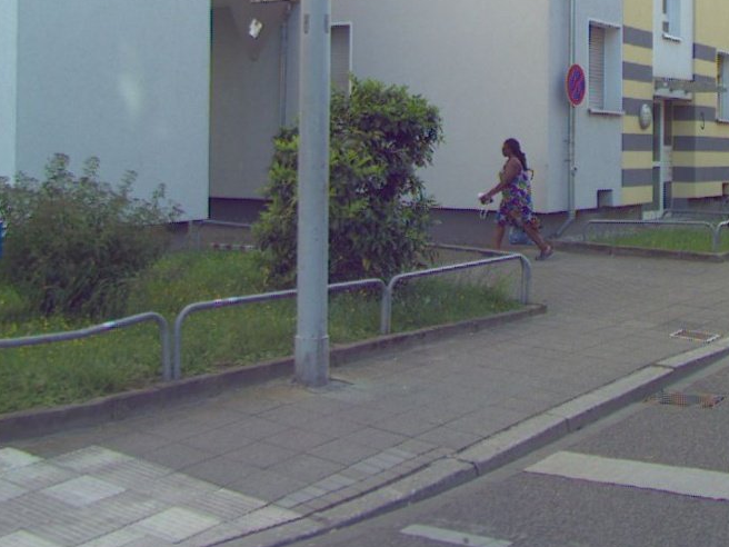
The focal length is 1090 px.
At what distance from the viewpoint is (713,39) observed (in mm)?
20817

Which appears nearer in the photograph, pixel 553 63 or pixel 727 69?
pixel 553 63

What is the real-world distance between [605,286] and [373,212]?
11.3 ft

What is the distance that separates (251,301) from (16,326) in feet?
6.39

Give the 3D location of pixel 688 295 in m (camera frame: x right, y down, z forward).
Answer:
(3.40, 0.21, 11.33)

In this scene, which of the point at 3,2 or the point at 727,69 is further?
the point at 727,69

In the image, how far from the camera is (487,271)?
40.4 feet

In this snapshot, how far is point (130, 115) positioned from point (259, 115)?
612 centimetres

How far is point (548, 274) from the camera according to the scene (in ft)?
40.3

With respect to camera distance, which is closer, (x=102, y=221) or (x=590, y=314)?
(x=102, y=221)

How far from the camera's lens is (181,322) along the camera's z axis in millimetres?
7748

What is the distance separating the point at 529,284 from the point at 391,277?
2.68 metres

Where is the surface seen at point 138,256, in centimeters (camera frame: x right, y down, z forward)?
(-163, -14, 813)

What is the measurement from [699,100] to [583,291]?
10.4m

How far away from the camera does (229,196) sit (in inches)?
754

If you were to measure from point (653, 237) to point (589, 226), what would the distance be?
5.97 ft

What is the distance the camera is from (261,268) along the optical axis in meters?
9.66

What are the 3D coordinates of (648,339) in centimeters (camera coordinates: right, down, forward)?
(232, 51, 889)

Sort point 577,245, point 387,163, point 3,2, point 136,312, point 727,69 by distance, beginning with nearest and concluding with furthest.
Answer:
1. point 136,312
2. point 387,163
3. point 3,2
4. point 577,245
5. point 727,69

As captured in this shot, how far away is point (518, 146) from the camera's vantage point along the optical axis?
46.7 feet

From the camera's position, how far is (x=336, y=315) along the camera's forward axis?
8579 mm

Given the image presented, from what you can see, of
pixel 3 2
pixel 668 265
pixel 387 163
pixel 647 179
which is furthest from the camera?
pixel 647 179

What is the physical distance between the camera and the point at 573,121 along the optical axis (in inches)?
630
